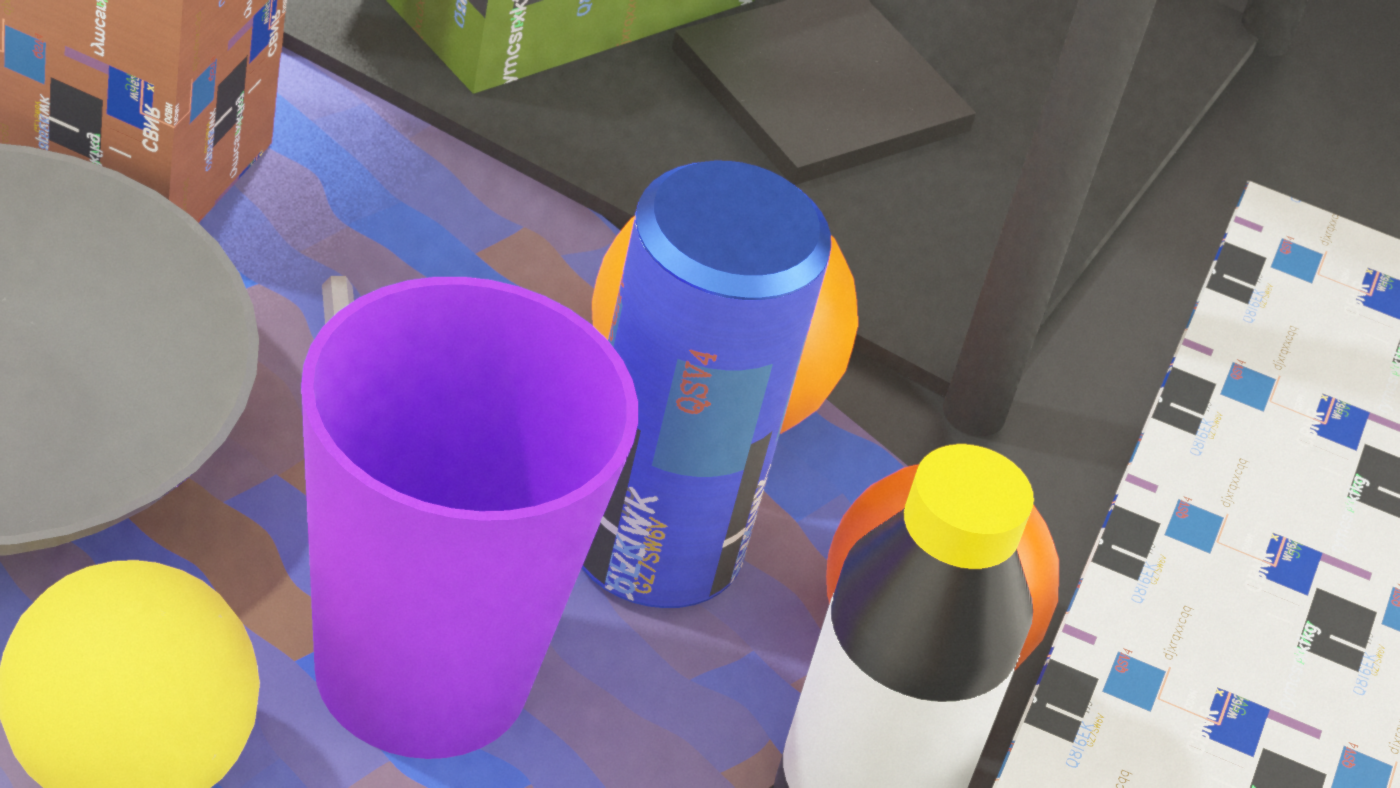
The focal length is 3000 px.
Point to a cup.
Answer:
(455, 435)

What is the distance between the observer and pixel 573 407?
79.9 cm

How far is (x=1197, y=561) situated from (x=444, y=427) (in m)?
0.217

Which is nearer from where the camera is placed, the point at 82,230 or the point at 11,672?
the point at 11,672

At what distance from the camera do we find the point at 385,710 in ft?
2.641

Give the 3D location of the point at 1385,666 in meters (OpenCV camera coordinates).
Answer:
(0.191, 0.076, 0.837)

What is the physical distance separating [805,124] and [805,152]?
1.5 cm

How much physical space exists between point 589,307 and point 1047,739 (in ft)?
0.781

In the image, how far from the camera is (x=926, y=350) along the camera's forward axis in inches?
37.87

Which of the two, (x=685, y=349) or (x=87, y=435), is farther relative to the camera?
(x=87, y=435)

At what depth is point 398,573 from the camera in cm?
75.5

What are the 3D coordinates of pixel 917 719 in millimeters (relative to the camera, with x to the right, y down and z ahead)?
(56, 84, 770)

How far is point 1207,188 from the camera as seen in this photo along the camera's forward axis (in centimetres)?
105.7

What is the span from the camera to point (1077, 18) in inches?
33.07

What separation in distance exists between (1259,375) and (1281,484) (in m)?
0.045

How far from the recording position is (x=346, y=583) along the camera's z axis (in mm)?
772

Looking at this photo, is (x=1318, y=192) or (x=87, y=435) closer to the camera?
(x=87, y=435)

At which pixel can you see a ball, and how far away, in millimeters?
[128, 681], 746 millimeters

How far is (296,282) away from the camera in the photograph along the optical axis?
3.091 ft
